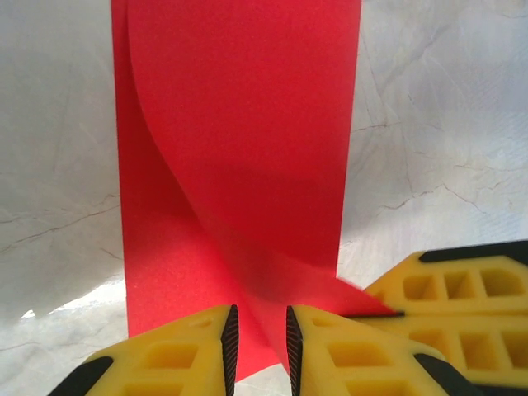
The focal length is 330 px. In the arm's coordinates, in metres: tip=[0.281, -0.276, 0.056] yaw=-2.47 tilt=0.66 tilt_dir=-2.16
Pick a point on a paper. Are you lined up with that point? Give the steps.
Paper: pixel (239, 148)
Spot straight below the gripper: (200, 270)
Error right in the picture ≈ 0.018 m
Error up in the picture ≈ 0.045 m
Picture right, in the arm's axes = (cos(yaw), sin(yaw)) = (cos(-2.47), sin(-2.47)) = (-0.783, -0.622)
Picture up, in the arm's axes = (-sin(yaw), cos(yaw)) = (0.622, -0.783)
Move = error right × picture right + error up × picture up = 0.018 × (-0.783, -0.622) + 0.045 × (0.622, -0.783) = (0.014, -0.046) m
New position = tip + move = (0.281, -0.276) + (0.014, -0.046) = (0.295, -0.322) m
Length of the move = √(0.014² + (-0.046)²) = 0.048 m
Lined up (within 0.02 m)? 0.048 ≥ 0.02, so no
